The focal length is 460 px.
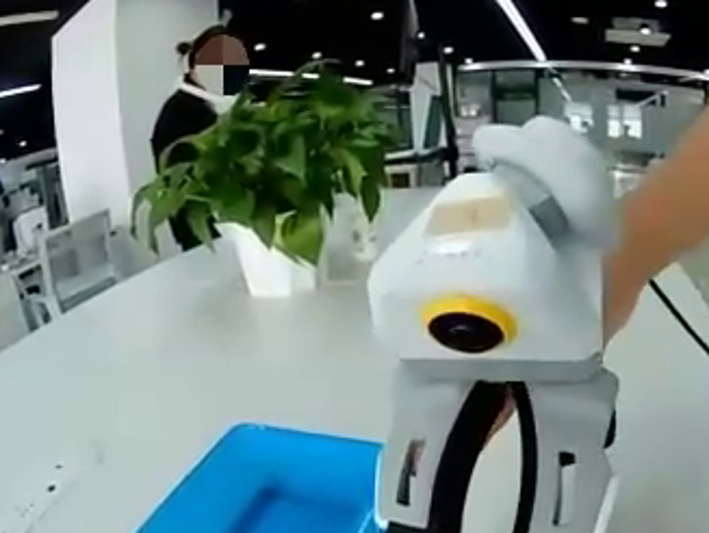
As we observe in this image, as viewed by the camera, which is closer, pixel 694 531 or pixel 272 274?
pixel 694 531

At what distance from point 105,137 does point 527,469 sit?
3.327 m

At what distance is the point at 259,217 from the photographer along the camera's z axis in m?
0.574

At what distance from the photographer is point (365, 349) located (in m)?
0.476

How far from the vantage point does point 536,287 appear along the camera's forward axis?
0.376 feet

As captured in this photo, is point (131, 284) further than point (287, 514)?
Yes

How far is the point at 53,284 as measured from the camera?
78.72 inches

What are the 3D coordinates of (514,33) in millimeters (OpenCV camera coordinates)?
(1775, -2986, 4915)

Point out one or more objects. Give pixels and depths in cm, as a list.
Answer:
- potted plant (269, 167): 56.8 cm

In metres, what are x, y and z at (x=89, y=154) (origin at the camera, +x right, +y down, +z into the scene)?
(-1.930, -0.898, 2.871)

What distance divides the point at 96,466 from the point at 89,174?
3228 mm

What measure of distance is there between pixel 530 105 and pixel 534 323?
5944mm

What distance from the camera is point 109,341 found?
644 mm

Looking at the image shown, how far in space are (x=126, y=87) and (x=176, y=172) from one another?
2674mm

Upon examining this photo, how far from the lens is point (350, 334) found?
1.704 feet

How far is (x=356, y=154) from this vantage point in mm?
596

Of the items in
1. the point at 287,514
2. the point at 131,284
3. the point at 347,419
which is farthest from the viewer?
the point at 131,284

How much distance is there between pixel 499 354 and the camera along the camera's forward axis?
132 millimetres
